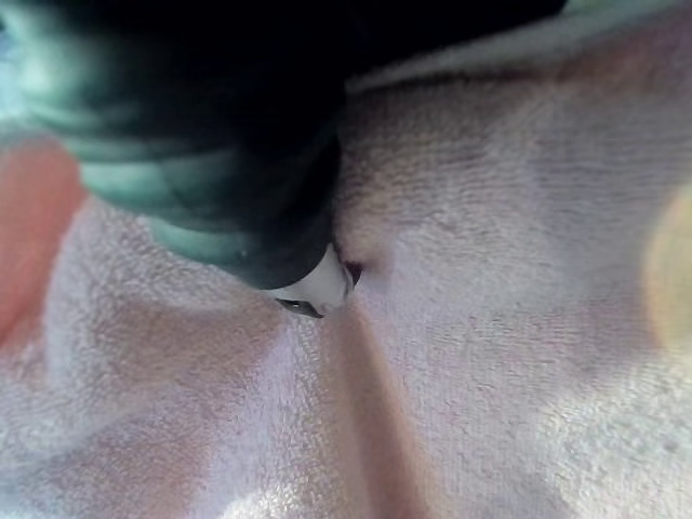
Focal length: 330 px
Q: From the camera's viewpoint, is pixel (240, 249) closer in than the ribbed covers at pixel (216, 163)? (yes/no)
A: No.
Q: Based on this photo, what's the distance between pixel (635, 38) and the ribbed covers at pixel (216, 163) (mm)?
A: 146 millimeters.
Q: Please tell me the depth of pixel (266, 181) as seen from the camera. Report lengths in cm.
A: 6.9 centimeters.
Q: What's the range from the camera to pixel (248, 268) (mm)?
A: 89 millimeters.
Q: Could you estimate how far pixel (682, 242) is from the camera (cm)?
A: 9.9 centimeters.
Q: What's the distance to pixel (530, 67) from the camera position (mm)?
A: 110 millimeters.
